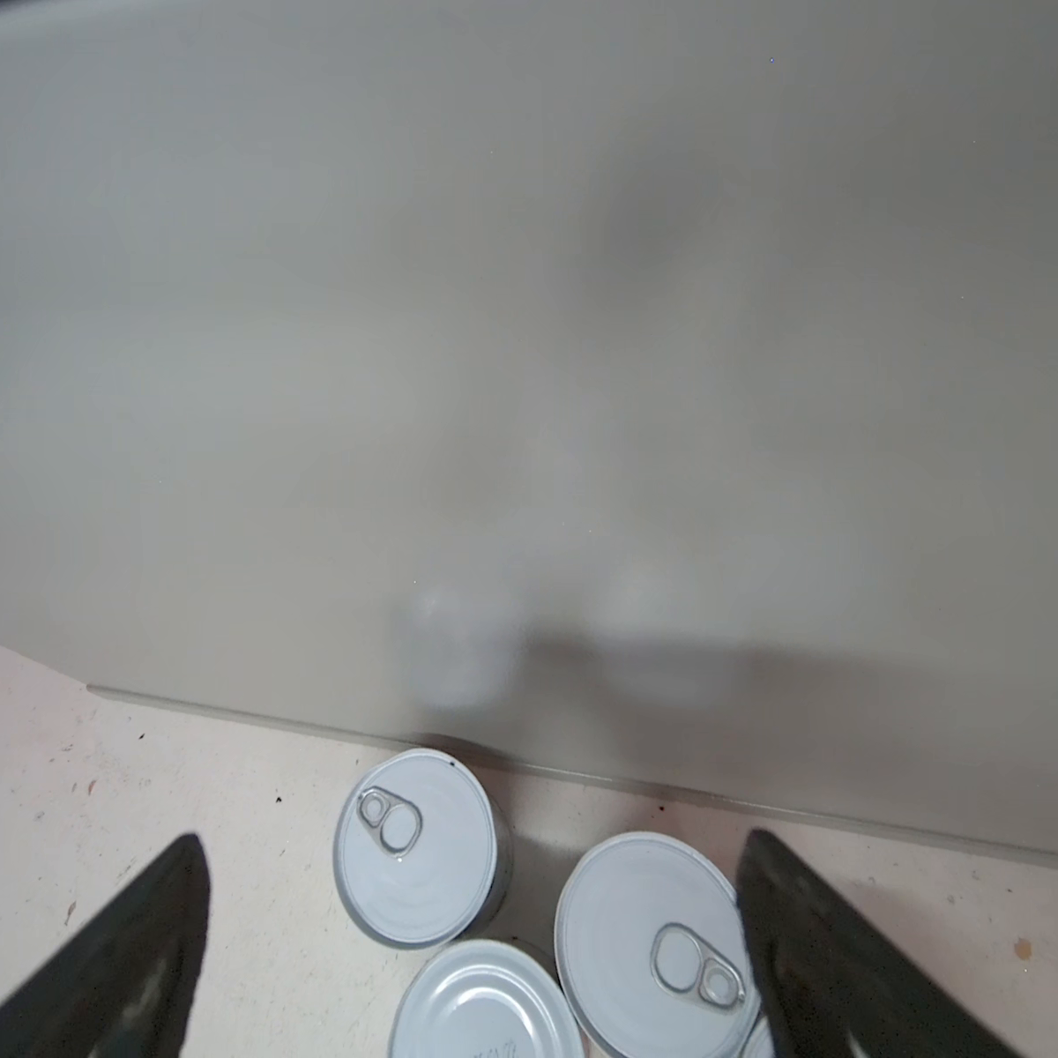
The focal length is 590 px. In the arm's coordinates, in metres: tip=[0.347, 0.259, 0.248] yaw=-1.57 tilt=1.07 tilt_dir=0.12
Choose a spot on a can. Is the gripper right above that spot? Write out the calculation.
Can: pixel (423, 865)
Spot straight below the gripper: (550, 913)
Offset right in the picture ≈ -0.054 m
Offset up in the picture ≈ 0.017 m
Picture right, in the arm's axes = (cos(yaw), sin(yaw)) = (cos(-1.57), sin(-1.57)) = (0.001, -1.000)
Picture up, in the arm's axes = (-sin(yaw), cos(yaw)) = (1.000, 0.001)
Move = offset right × picture right + offset up × picture up = -0.054 × (0.001, -1.000) + 0.017 × (1.000, 0.001) = (0.017, 0.054) m
Goal = tip + move = (0.347, 0.259) + (0.017, 0.054) = (0.364, 0.313) m
Distance to move = √(0.017² + 0.054²) = 0.057 m
Lined up (within 0.02 m)? 0.057 ≥ 0.02, so no
